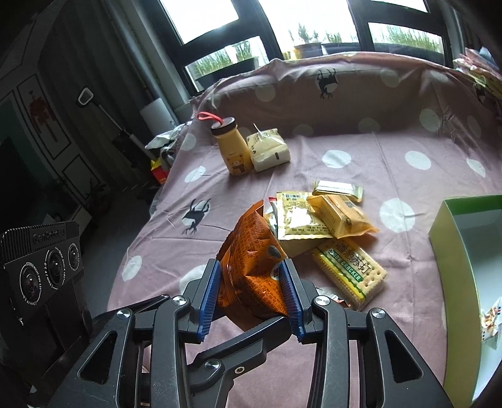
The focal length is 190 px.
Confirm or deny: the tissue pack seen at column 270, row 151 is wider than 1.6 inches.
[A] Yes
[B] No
[A] Yes
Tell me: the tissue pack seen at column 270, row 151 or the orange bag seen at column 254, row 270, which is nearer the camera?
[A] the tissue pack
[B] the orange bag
[B] the orange bag
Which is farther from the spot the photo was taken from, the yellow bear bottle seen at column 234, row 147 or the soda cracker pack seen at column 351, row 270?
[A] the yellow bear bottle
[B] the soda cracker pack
[A] the yellow bear bottle
